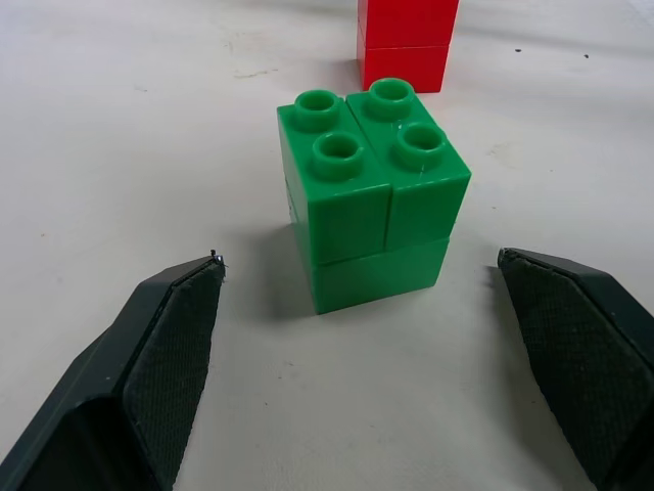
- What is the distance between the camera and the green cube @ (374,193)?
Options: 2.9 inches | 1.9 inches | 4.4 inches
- 2.9 inches
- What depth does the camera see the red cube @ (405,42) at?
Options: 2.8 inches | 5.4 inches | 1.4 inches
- 5.4 inches
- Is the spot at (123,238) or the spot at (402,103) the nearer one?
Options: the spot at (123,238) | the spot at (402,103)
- the spot at (402,103)
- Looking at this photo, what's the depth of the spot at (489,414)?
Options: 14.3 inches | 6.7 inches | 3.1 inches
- 3.1 inches
